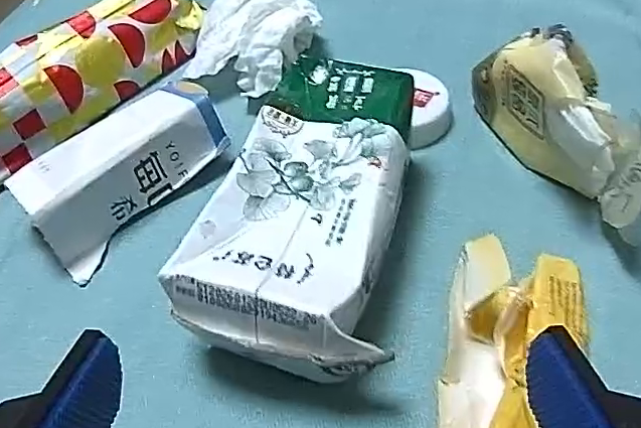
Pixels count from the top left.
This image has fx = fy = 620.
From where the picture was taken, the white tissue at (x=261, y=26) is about 270 mm away.
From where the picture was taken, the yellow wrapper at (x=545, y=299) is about 172 mm away.
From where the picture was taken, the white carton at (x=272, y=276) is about 164 mm away.
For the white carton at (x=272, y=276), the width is 54 mm.
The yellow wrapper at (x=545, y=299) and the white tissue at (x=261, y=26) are 170 mm apart.
